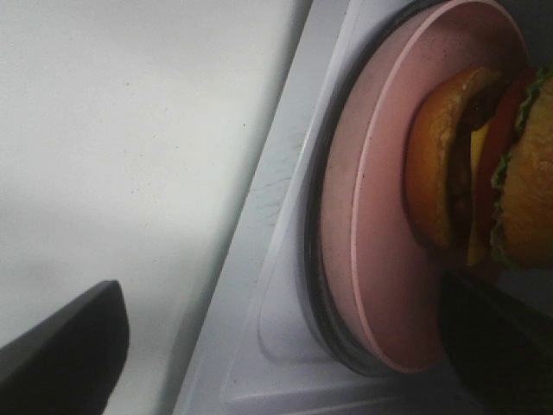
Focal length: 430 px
<question>Tell me the horizontal and vertical moves to align the end effector with the burger seen at (x=479, y=163). Use metres.</question>
<answer>Right by 0.100 m, up by 0.009 m.</answer>
<question>Which direction and how far sideways to align the fingertips with the pink plate seen at (x=383, y=278) (metres)?</question>
<answer>Right by 0.064 m.</answer>
<question>find the forward offset of the burger seen at (x=479, y=163) from the fingertips along the approach axis
Use metres.</question>
<answer>0.099 m.</answer>
<question>How far off is the pink plate seen at (x=383, y=278) from whoever took this picture (metres)?</question>
<answer>0.253 m.</answer>
